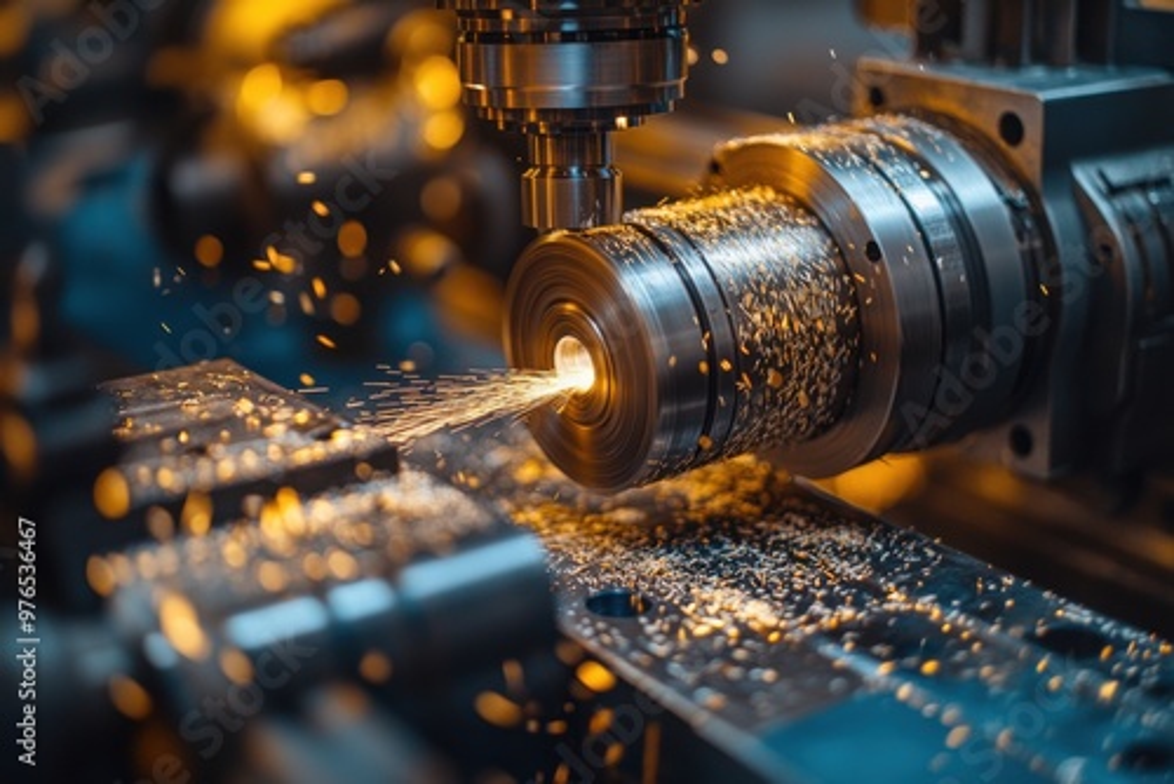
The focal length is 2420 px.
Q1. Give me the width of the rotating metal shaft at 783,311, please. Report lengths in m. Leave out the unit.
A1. 0.165

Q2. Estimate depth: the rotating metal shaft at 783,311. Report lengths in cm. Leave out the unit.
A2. 115.2

